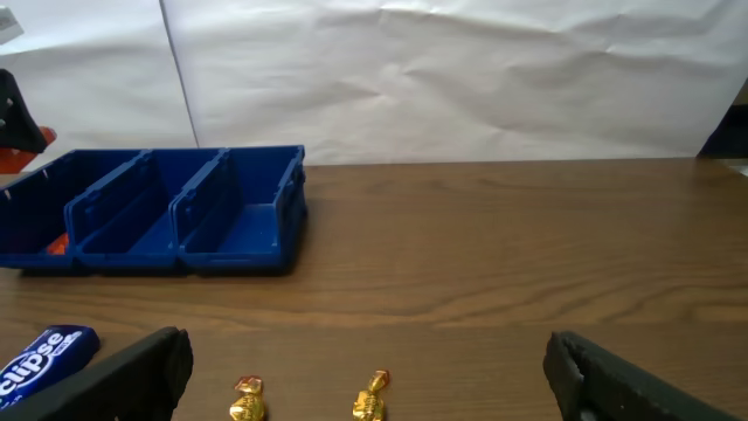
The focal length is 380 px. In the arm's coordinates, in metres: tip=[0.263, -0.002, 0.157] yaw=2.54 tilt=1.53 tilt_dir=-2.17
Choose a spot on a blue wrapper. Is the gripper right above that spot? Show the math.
Blue wrapper: at (63, 349)
Spot straight below the gripper: below the picture
Offset right in the picture ≈ -0.232 m
Offset up in the picture ≈ 0.116 m
Picture right, in the arm's axes = (cos(yaw), sin(yaw)) = (cos(2.54), sin(2.54)) = (-0.824, 0.566)
Picture up, in the arm's axes = (-sin(yaw), cos(yaw)) = (-0.566, -0.824)
Move = offset right × picture right + offset up × picture up = -0.232 × (-0.824, 0.566) + 0.116 × (-0.566, -0.824) = (0.126, -0.227) m
Goal = tip + move = (0.263, -0.002) + (0.126, -0.227) = (0.389, -0.229) m
Length of the move = √(0.126² + (-0.227)²) = 0.260 m
Lined up (within 0.02 m)? 0.260 ≥ 0.02, so no
